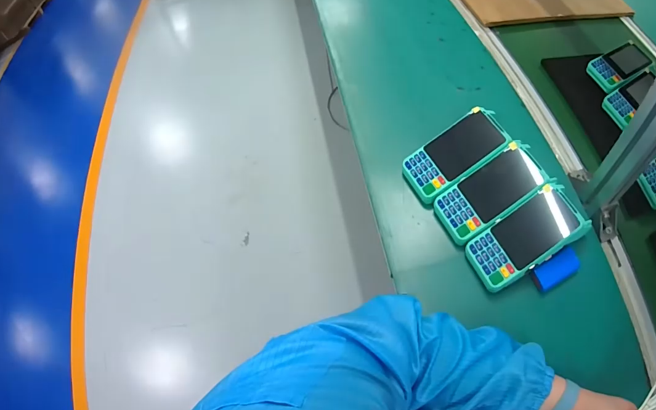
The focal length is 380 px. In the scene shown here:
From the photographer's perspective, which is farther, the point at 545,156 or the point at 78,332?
the point at 78,332

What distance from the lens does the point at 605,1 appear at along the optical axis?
25.40 inches

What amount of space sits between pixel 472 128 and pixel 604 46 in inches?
14.55

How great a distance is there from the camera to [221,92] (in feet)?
5.698

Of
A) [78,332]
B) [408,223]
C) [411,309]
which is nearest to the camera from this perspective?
[411,309]

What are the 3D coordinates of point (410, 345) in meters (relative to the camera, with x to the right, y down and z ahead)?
(0.077, 0.133, 0.336)

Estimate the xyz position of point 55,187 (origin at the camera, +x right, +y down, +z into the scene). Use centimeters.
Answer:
(-156.2, -7.7, 175.9)

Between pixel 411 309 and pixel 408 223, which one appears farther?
pixel 408 223

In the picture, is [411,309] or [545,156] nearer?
[411,309]

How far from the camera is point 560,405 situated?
30.7 cm

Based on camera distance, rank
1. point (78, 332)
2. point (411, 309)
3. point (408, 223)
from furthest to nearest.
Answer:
point (78, 332), point (408, 223), point (411, 309)

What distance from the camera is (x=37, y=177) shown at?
1.789 meters

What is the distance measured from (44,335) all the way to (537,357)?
1.798 meters

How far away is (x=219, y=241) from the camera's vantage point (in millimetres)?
1371

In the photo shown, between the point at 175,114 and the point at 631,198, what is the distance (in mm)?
1814

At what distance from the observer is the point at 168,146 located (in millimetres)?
1646

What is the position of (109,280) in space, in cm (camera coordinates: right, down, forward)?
(-88.3, 31.1, 132.4)

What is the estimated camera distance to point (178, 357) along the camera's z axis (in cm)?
113.0

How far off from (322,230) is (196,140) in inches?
29.78

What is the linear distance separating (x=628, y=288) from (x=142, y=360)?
1360 mm

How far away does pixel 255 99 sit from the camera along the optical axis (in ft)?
5.509

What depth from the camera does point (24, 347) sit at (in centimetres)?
128.9

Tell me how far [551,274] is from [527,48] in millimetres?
465
